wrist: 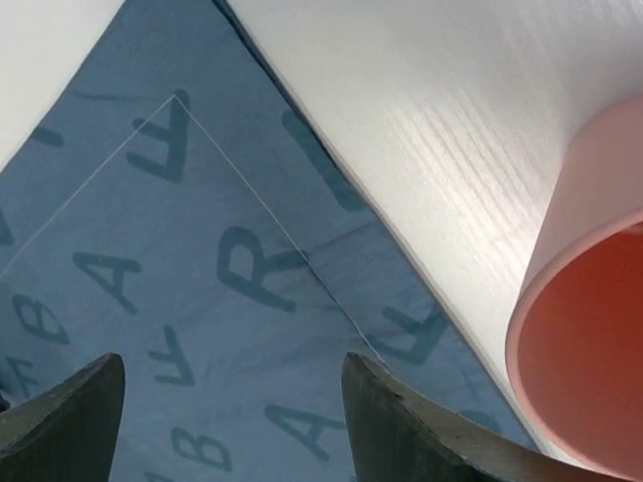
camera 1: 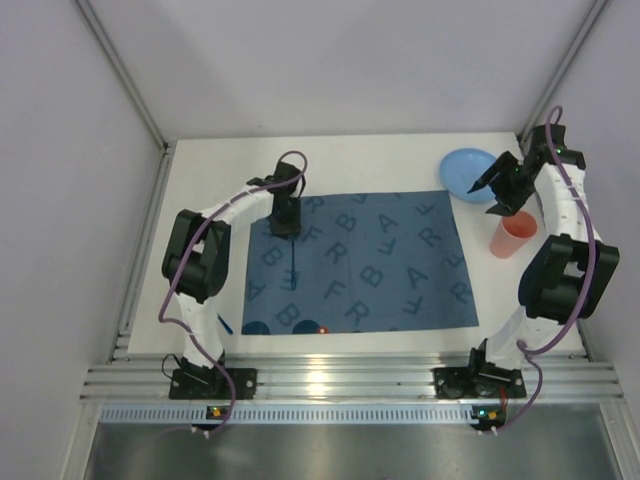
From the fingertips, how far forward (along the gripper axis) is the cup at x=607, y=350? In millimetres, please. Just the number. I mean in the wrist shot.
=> 8
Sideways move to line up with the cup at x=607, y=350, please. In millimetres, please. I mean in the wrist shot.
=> right by 117
